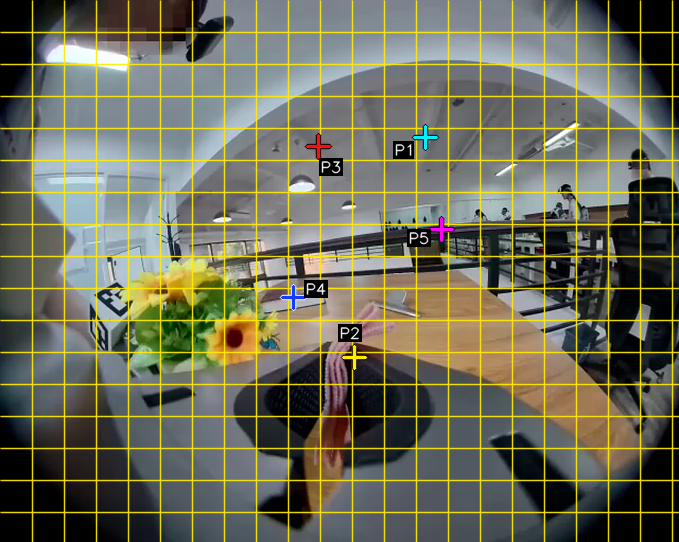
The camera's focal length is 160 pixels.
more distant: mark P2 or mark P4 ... mark P4
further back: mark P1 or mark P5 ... mark P1
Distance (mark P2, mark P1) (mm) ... 5118
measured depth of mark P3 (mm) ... 3468
